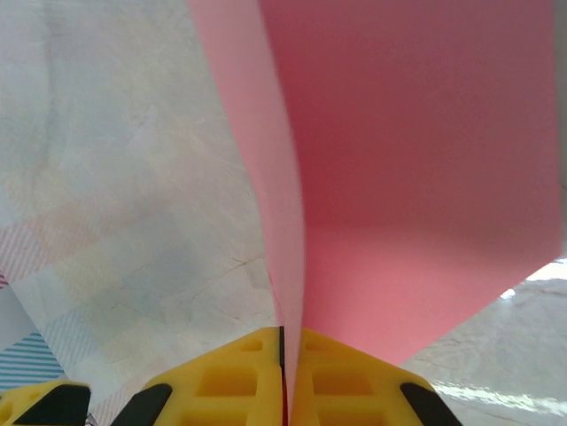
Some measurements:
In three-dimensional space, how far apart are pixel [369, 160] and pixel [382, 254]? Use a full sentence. The distance from pixel [369, 160] to pixel [382, 254] is 3.1 centimeters.
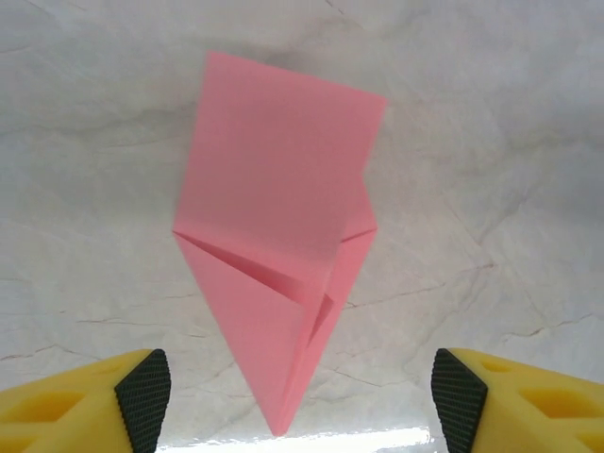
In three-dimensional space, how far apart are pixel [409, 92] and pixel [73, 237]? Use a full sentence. The distance from pixel [409, 92] to pixel [73, 237] is 22.1 centimeters.
